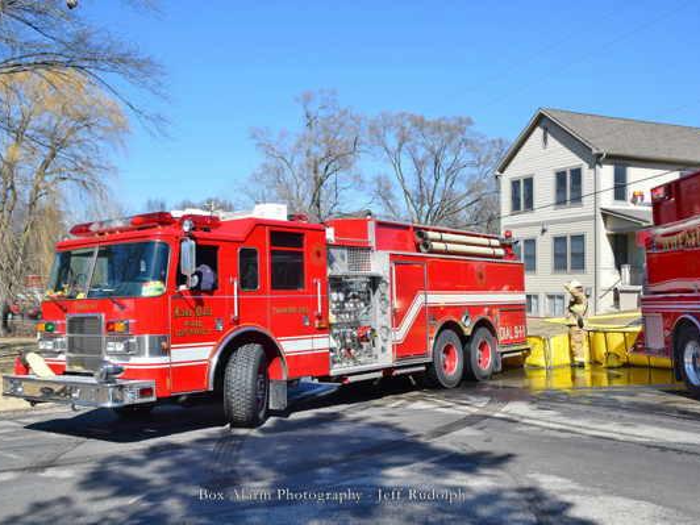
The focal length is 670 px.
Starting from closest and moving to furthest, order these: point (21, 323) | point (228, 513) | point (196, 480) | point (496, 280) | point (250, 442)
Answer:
point (228, 513)
point (196, 480)
point (250, 442)
point (496, 280)
point (21, 323)

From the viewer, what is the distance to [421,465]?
637 centimetres

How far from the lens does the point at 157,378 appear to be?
729 cm

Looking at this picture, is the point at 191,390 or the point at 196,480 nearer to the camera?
the point at 196,480

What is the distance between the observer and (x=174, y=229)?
25.5 feet

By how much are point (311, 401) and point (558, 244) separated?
22.0m

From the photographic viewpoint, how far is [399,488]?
18.3ft

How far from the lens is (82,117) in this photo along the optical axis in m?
17.3

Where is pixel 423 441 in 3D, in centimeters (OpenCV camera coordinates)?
(80, 197, 745)

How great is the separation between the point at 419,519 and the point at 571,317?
1061cm

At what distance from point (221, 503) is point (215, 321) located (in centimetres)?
299

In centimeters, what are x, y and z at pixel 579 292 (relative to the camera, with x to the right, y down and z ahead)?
(496, 65, 1468)

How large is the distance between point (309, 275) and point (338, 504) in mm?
4485

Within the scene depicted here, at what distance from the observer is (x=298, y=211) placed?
128 ft

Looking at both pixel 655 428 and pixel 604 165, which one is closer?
pixel 655 428

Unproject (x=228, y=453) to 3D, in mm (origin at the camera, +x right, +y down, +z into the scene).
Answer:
(-1263, 1979, 6960)

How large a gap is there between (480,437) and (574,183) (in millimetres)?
23924

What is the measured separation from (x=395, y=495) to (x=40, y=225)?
1604cm

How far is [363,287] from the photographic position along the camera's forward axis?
10.6 meters

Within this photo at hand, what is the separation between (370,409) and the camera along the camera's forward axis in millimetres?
9806

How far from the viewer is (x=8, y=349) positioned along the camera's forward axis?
688 inches

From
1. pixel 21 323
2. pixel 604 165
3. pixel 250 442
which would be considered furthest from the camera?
pixel 604 165
